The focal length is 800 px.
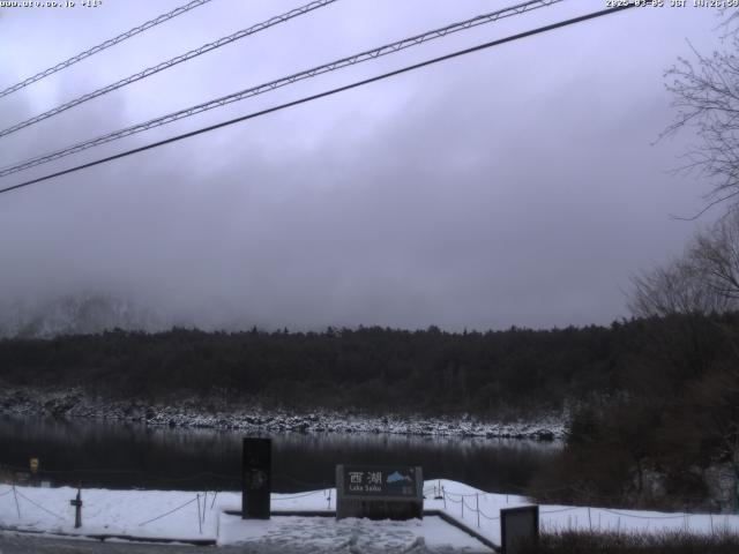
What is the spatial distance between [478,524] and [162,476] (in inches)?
1556

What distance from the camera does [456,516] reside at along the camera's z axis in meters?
21.3

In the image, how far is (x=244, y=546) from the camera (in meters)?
17.8

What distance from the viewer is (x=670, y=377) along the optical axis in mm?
47844

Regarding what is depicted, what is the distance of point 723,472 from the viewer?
37.5 meters

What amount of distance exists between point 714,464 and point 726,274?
10.6 meters

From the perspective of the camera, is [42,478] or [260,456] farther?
[42,478]

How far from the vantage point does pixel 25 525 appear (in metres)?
20.1

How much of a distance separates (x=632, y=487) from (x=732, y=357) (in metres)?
8.16

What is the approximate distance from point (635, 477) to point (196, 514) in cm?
2738

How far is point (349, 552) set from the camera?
16.8 m

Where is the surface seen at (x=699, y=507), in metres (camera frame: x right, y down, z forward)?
(13.42, 9.38, 32.38)

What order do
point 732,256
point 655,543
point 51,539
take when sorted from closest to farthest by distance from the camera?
point 655,543 → point 51,539 → point 732,256

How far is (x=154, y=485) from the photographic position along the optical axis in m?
47.6

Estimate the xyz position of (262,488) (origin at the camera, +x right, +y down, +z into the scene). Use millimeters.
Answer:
(-2772, 5499, 20641)

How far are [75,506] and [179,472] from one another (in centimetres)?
4058

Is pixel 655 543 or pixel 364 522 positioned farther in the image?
pixel 364 522

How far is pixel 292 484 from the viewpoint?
5053cm

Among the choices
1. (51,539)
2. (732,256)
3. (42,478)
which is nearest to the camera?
(51,539)

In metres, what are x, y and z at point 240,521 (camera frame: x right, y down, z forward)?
(-3.33, 6.32, 20.59)

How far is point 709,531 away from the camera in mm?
17406

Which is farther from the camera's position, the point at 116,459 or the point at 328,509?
the point at 116,459

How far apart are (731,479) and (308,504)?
22.6 m
